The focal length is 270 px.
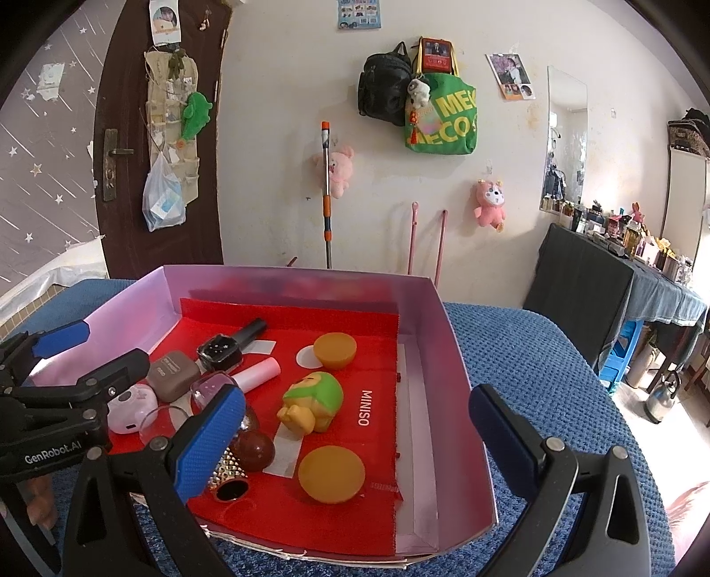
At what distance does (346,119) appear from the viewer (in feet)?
3.405

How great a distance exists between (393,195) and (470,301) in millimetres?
709

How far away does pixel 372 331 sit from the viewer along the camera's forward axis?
0.867 feet

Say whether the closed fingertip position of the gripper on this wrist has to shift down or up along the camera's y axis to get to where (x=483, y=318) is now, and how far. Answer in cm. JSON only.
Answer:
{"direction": "up", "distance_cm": 2.4}

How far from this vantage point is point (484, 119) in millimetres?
955

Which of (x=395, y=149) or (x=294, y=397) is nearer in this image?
(x=294, y=397)

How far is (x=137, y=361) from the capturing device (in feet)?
0.379

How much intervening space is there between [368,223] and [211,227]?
0.839m

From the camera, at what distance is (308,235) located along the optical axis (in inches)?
52.83

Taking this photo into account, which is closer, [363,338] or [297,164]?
[363,338]

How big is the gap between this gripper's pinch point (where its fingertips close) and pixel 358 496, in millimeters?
74

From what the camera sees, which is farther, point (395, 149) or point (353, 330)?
point (395, 149)

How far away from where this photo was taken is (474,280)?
135.7 centimetres

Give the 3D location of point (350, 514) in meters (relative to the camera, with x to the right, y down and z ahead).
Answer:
(-0.003, 0.117, 0.122)

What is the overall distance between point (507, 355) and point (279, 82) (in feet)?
4.759

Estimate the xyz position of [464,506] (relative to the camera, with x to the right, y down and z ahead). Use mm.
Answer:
(49, 89, 91)

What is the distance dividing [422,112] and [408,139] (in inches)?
5.56

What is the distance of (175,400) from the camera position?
0.182 metres

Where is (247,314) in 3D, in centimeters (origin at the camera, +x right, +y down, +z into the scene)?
(-11.3, 0.6, 27.0)

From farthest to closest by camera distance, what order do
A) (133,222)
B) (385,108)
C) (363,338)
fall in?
(385,108) → (133,222) → (363,338)

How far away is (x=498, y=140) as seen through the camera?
99.8 cm

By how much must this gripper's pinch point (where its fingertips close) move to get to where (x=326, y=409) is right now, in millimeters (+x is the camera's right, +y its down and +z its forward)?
(-19, 26, 30)

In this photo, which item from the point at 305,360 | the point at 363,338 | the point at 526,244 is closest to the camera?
the point at 305,360

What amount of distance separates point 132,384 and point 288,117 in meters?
1.357

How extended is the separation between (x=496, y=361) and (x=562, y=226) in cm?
134.0

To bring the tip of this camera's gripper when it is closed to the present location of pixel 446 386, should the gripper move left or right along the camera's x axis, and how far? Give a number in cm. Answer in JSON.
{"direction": "right", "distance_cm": 5.6}

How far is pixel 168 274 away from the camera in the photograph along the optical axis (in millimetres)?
271
